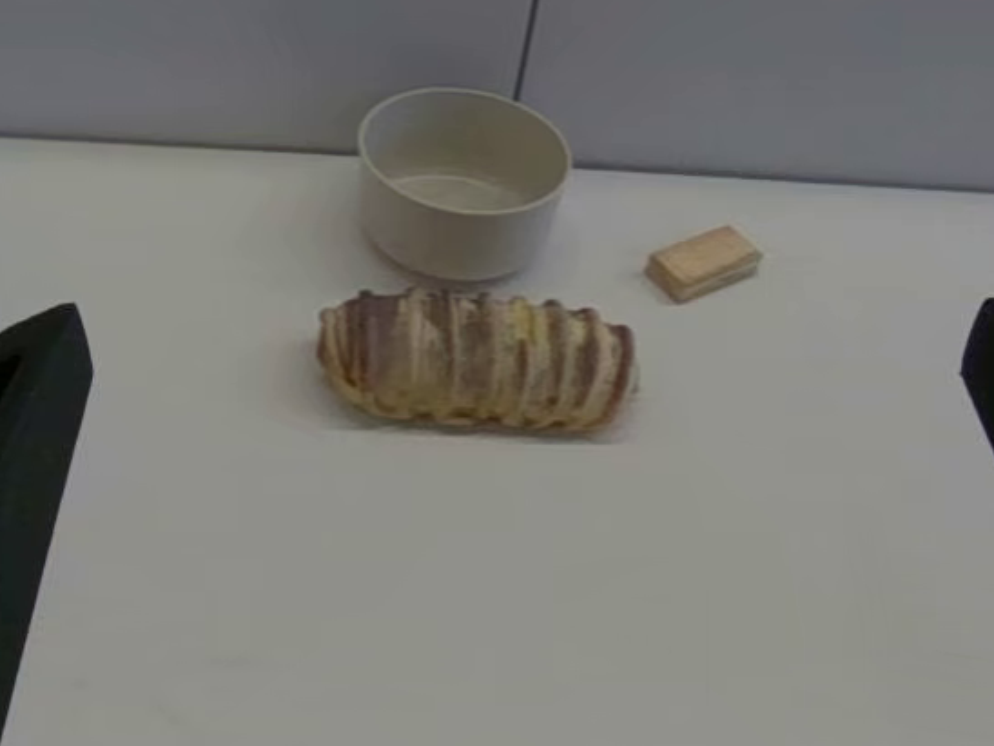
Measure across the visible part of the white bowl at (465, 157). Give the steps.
Physical size ≈ 11.1 cm
Opposite edges: (361, 185), (565, 185)
Size in pixels = 565 - 361 = 204 px
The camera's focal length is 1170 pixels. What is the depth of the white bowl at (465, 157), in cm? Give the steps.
Distance = focal length * physical size / size in pixels = 1170 * 11.1 / 204 = 63.7 cm
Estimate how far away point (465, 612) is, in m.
0.486
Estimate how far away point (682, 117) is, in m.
0.695
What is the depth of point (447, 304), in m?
0.549
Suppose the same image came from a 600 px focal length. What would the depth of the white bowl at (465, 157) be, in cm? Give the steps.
Distance = focal length * physical size / size in pixels = 600 * 11.1 / 204 = 32.6 cm
